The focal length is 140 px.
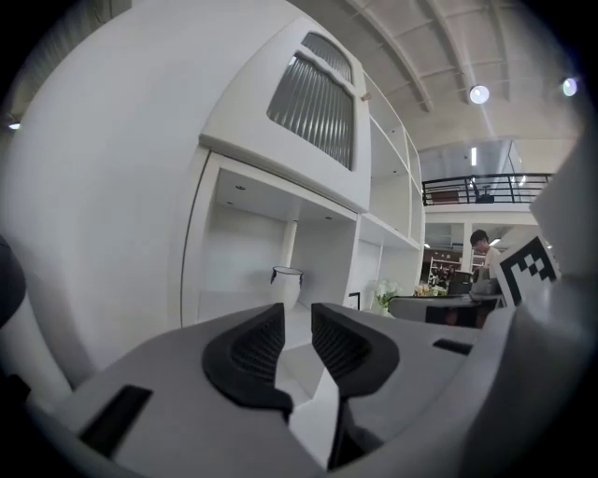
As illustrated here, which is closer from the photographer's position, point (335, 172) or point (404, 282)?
point (335, 172)

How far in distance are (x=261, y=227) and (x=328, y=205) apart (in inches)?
9.59

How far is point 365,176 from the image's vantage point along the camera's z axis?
0.259 m

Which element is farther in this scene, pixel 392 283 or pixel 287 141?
pixel 392 283

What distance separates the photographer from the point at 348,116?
239mm

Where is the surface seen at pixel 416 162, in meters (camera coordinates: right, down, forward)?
(0.779, -0.491, 0.708)

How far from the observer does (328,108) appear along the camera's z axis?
0.207 metres

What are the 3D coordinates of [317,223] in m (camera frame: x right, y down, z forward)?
(0.050, -0.036, 0.374)

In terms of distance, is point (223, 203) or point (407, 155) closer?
point (223, 203)

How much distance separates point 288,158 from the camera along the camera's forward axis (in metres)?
0.161

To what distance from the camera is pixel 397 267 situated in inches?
29.52

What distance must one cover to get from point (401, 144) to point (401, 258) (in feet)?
2.113

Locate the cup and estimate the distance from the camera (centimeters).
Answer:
[287, 285], 30.6 centimeters

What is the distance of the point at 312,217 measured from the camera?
1.073 feet

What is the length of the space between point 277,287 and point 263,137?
28.4 centimetres

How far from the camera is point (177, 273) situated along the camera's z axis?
0.120m

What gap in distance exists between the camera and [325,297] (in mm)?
305

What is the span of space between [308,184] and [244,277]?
1.053 ft
